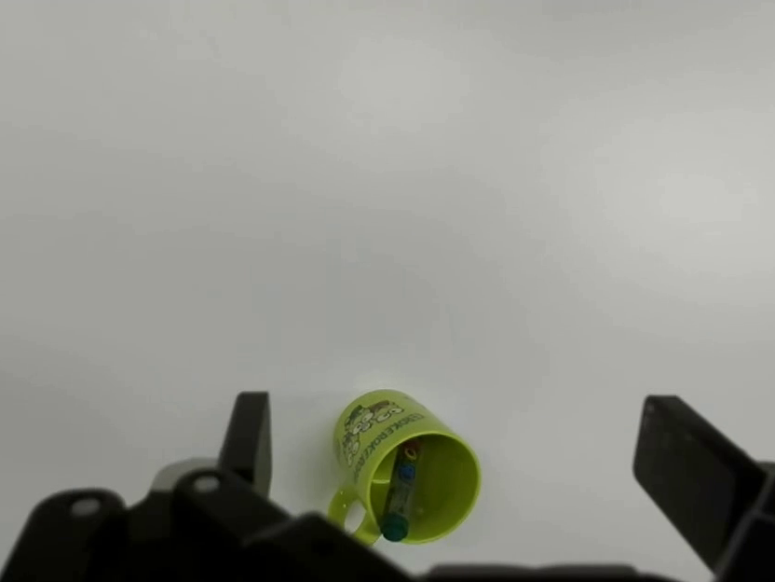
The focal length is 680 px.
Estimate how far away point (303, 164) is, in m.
0.494
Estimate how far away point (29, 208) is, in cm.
45.8
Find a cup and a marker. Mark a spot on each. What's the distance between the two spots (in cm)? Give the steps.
Cup: pixel (386, 421), depth ≈ 49.0 cm
Marker: pixel (394, 523), depth ≈ 45.6 cm
Offset across the image ≈ 6.5 cm
Depth offset = 49.0 - 45.6 = 3.4 cm
Total distance = √(offset across the image² + depth offset²) = √(6.5² + 3.4²) = 7.3 cm
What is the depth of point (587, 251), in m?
0.566
